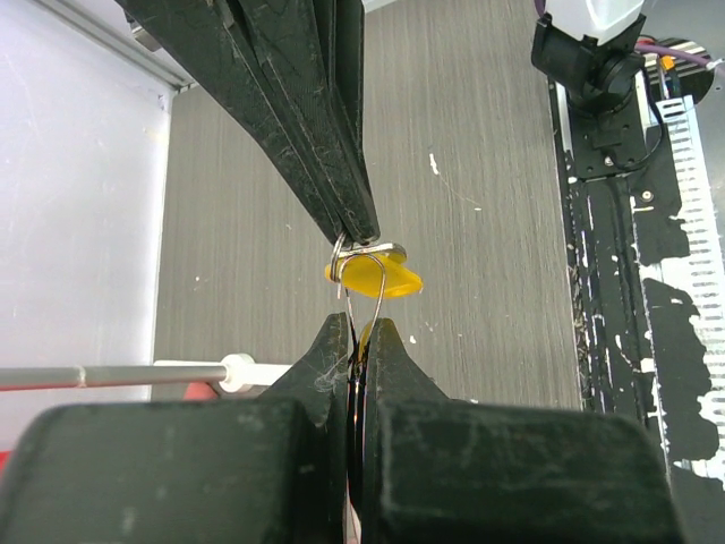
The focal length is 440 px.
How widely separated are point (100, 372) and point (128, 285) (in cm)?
36.1

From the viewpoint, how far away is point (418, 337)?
567mm

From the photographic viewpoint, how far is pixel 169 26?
0.296 ft

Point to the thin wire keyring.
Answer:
[338,271]

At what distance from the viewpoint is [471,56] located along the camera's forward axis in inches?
23.48

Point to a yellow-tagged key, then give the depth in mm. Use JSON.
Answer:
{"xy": [375, 275], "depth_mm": 140}

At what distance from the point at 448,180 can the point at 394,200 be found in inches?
3.08

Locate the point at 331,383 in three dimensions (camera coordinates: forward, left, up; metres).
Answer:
(0.088, 0.006, -0.022)

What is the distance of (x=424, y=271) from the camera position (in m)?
0.578

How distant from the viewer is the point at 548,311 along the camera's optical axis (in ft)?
1.633

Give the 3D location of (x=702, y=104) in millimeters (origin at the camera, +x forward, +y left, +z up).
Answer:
(457, -354, 176)

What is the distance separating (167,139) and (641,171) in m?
0.829

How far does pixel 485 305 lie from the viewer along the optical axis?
0.533 meters

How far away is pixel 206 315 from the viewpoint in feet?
2.482

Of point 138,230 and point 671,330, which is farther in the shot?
point 138,230

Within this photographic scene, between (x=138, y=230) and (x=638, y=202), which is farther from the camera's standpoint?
(x=138, y=230)

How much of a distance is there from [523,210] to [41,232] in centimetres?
71.8

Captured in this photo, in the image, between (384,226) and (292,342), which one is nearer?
(384,226)

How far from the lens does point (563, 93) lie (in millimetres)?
528
